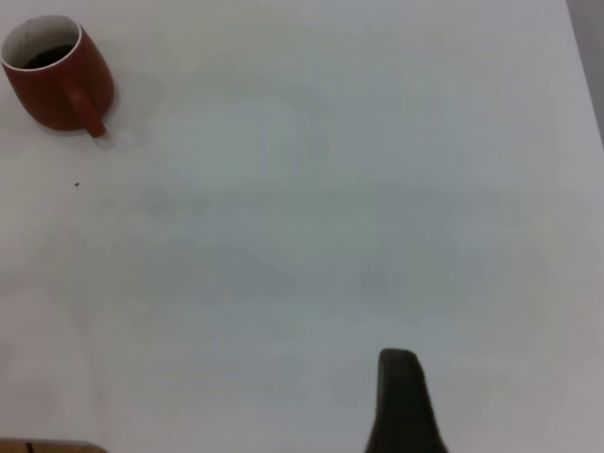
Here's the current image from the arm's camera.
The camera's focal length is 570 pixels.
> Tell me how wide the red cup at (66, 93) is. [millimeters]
89
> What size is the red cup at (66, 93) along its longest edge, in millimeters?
128
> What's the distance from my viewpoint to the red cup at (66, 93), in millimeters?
554
